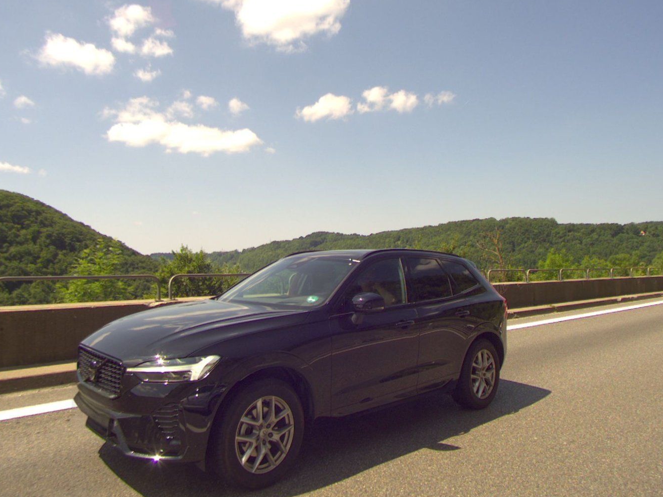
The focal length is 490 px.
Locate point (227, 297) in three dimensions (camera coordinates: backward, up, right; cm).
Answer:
(-472, -46, -101)

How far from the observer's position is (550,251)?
30.2 meters

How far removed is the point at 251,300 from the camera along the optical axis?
4.39m

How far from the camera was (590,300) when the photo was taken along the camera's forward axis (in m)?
17.4

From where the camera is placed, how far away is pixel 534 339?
9796 millimetres

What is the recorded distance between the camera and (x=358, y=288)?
14.0ft

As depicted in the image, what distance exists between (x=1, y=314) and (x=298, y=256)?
391 cm

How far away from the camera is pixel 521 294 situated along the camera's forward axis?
1552 centimetres

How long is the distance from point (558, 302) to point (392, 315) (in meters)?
13.9

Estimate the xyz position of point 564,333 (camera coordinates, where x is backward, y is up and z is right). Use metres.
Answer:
(-10.71, -1.71, 4.82)

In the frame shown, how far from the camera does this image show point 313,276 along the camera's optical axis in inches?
218

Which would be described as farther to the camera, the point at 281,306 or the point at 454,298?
the point at 454,298

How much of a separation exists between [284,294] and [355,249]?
0.91 metres

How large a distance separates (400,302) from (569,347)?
5789mm

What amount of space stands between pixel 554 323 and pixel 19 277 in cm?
1149

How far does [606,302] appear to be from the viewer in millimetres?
18411

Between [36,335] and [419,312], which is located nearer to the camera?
[419,312]

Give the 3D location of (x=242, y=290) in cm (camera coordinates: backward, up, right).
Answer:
(-509, -43, -93)

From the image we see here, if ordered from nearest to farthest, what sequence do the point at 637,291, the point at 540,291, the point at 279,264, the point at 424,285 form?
the point at 424,285, the point at 279,264, the point at 540,291, the point at 637,291

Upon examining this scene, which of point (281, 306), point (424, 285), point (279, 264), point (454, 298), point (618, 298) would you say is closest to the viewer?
point (281, 306)

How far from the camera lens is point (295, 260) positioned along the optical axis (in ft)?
17.0

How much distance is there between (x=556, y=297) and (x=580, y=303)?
27.6 inches

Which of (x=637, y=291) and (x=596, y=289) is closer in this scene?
(x=596, y=289)
